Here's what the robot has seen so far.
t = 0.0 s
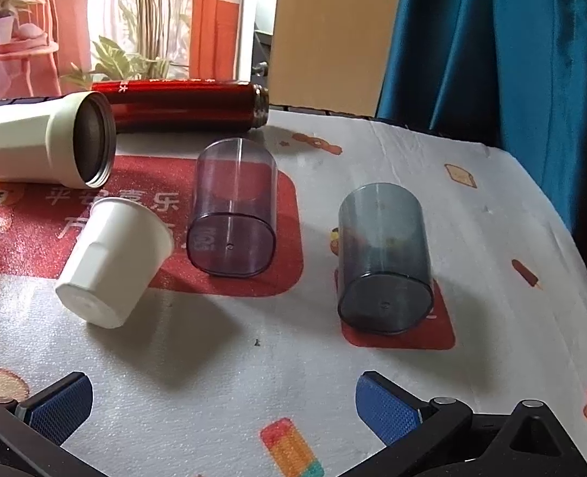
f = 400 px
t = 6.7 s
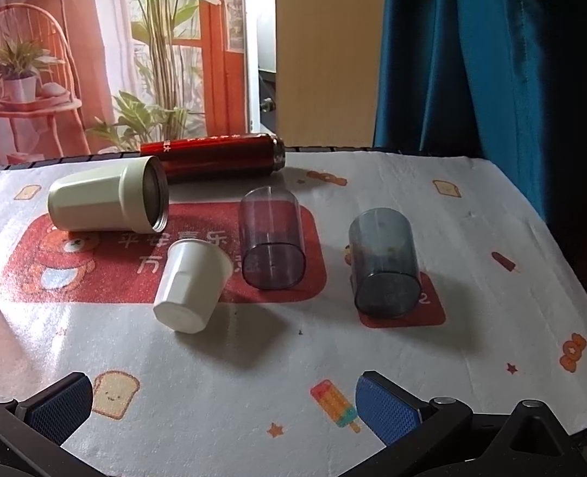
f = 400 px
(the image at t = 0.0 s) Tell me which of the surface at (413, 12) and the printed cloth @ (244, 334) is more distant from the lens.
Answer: The surface at (413, 12)
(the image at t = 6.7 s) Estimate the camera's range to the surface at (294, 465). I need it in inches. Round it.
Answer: 10in
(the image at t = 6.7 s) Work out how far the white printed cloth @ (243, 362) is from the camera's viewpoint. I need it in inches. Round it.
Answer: 13in
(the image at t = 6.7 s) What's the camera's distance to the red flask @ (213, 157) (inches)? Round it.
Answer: 21in
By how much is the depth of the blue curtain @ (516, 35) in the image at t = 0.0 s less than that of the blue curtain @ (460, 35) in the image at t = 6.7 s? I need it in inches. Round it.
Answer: 5in
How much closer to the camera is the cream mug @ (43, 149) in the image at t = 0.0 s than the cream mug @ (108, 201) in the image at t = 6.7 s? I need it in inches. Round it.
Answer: 5in
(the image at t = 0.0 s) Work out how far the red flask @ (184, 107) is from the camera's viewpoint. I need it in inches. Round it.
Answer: 16in
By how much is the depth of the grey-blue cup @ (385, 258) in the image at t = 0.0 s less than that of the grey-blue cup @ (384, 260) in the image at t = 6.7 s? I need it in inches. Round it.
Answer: 4in
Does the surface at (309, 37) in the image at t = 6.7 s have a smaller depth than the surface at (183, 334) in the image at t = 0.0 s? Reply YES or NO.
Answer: NO
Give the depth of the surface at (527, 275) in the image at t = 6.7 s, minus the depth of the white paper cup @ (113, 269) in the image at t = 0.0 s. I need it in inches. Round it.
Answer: 9in
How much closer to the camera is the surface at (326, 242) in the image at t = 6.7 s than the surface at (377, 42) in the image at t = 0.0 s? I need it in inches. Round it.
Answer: 6in
